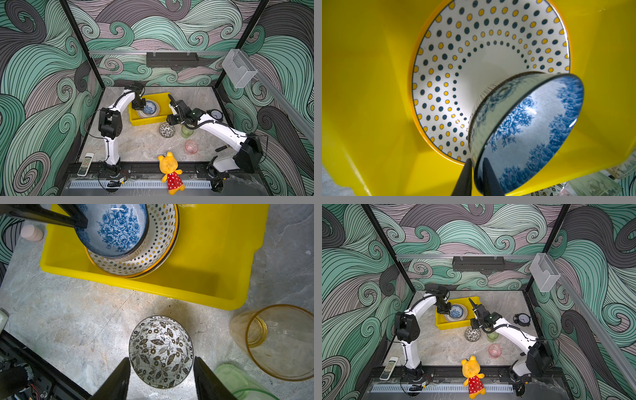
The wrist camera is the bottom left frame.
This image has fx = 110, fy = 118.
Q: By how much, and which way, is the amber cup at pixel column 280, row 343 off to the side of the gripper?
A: Roughly 218 mm to the right.
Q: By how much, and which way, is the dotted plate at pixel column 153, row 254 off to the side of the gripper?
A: Roughly 15 mm to the left.
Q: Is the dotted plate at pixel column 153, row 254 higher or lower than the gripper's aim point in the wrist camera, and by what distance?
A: 63 mm up.
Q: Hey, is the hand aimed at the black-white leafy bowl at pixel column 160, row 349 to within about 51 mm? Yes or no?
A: no
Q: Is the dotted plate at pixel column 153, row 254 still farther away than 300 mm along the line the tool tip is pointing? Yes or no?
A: no
